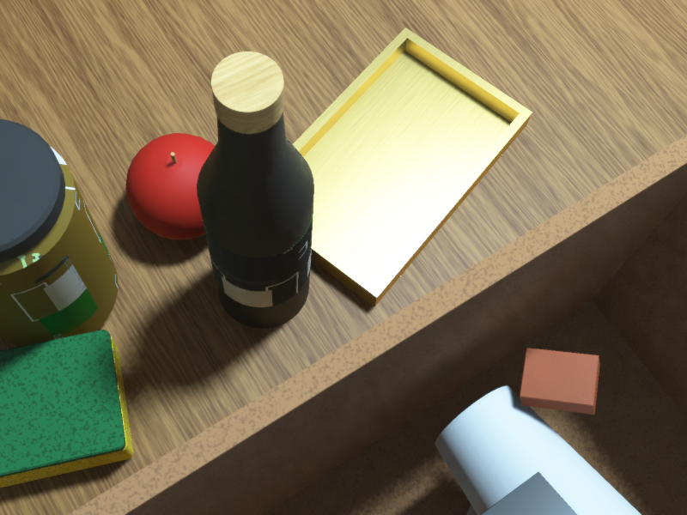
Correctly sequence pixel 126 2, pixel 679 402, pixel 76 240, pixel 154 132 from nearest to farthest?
pixel 76 240 < pixel 679 402 < pixel 154 132 < pixel 126 2

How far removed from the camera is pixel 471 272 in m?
0.348

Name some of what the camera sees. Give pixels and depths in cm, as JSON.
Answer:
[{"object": "block", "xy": [560, 380], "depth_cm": 42.5}, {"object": "tray", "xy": [400, 160], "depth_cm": 61.6}, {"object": "bottle", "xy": [256, 196], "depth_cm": 41.8}]

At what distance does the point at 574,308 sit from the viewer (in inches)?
22.33

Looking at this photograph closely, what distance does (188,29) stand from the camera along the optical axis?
25.75 inches

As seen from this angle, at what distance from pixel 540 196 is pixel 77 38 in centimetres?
35.4

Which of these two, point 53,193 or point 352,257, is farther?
point 352,257

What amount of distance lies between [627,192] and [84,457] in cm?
32.7

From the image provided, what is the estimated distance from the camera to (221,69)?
36.7 centimetres

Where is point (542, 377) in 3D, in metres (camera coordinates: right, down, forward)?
(0.097, 0.058, 0.428)

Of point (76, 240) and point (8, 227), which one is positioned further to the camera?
point (76, 240)

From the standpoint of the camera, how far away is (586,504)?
402 mm

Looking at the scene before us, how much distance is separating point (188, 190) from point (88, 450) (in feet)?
0.533

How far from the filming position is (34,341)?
1.724 ft

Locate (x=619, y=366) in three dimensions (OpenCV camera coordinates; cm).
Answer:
(17.7, 7.0, 56.5)

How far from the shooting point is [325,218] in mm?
595

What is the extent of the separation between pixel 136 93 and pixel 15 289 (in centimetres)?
22.3

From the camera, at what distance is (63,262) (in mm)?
460
